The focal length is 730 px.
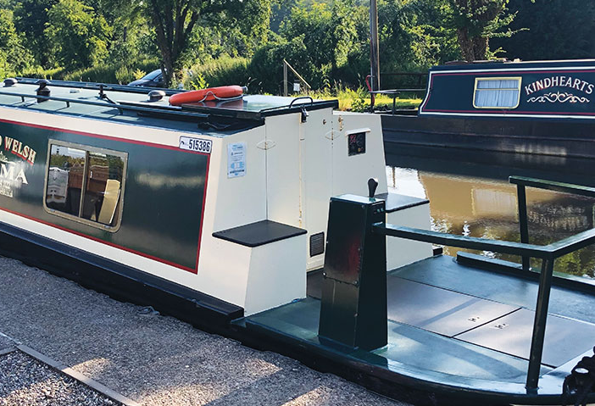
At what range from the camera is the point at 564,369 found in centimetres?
452

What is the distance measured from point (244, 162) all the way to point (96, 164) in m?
1.84

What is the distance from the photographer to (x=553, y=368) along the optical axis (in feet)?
15.2

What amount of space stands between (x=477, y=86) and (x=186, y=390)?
47.9ft

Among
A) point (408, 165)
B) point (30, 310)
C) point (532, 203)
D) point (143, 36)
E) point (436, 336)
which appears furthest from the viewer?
point (143, 36)

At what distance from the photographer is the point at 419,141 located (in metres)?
18.7

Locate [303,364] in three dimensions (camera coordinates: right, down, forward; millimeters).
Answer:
(34, 1105, 5056)

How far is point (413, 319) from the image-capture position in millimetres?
5443

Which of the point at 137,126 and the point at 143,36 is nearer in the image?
the point at 137,126

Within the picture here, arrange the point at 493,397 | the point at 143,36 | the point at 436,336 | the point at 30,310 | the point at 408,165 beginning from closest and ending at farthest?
the point at 493,397 → the point at 436,336 → the point at 30,310 → the point at 408,165 → the point at 143,36

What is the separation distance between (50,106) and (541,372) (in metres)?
5.69

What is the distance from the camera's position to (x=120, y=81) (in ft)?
98.4

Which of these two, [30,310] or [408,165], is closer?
[30,310]

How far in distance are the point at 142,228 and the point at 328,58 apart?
69.4 feet

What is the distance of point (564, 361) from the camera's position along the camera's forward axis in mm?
4742

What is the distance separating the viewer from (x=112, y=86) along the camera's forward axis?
828 cm

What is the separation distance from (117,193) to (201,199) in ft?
3.87

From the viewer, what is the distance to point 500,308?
5.64 meters

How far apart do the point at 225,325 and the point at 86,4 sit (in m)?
35.5

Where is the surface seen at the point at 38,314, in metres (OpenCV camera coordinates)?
(-2.16, 0.93, 6.00)

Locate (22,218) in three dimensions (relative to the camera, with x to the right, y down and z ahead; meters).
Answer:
(-2.96, 0.17, 7.71)

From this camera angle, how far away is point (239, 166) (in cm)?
570

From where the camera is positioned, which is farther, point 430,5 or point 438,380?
point 430,5
